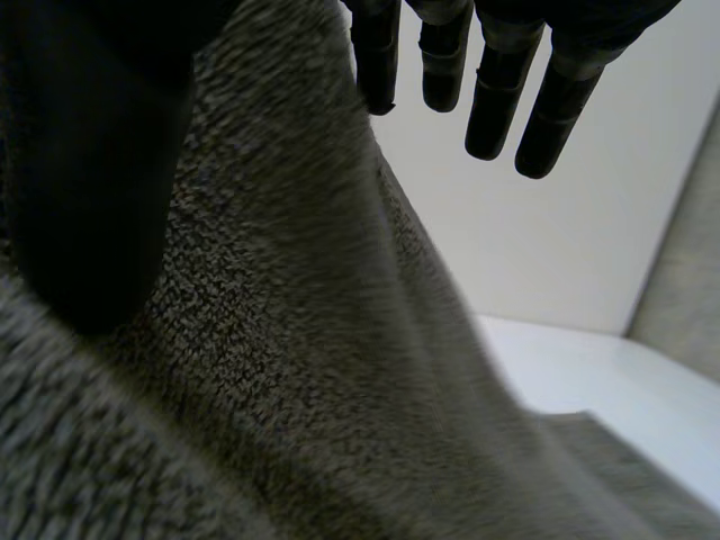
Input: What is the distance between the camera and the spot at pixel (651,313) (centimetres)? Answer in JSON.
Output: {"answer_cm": 69}
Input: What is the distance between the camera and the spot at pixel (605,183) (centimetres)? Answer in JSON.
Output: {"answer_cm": 64}
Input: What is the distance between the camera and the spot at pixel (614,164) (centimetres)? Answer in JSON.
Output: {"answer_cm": 63}
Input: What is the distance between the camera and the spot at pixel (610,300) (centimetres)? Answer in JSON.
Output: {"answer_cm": 69}
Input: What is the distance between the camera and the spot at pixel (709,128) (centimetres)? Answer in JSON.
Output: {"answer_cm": 64}
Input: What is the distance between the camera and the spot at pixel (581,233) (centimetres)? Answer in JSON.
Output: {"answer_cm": 65}
